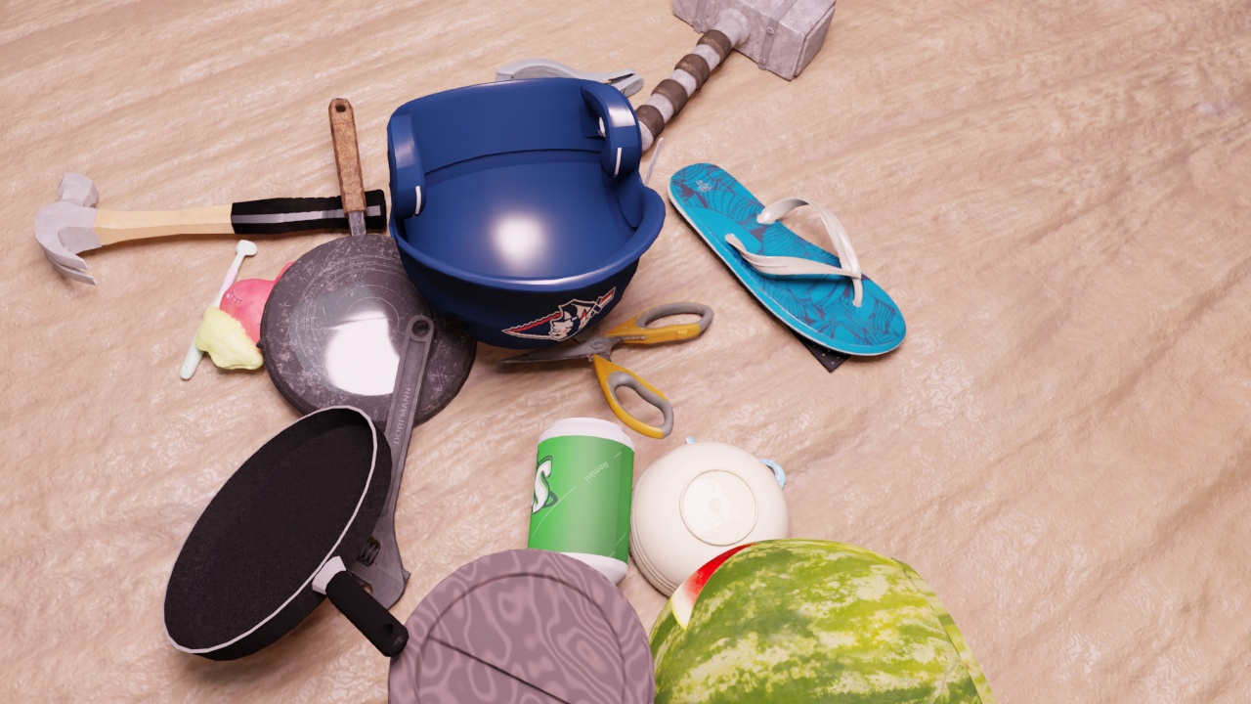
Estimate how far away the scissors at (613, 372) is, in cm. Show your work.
Opposite edges: (500, 363), (712, 311)
Physical size across the view ≈ 20.7 cm
Apparent size = sqrt((712 - 500)^2 + (363 - 311)^2) = 218 px
Focal length ≈ 900 px
Distance from the camera = focal length * physical size / apparent size = 900 * 20.7 / 218 = 85.5 cm
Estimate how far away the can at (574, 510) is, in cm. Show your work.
Opposite edges: (601, 419), (587, 565)
Physical size across the view ≈ 12.9 cm
Apparent size = sqrt((601 - 587)^2 + (565 - 419)^2) = 147 px
Distance from the camera = focal length * physical size / apparent size = 900 * 12.9 / 147 = 79.0 cm
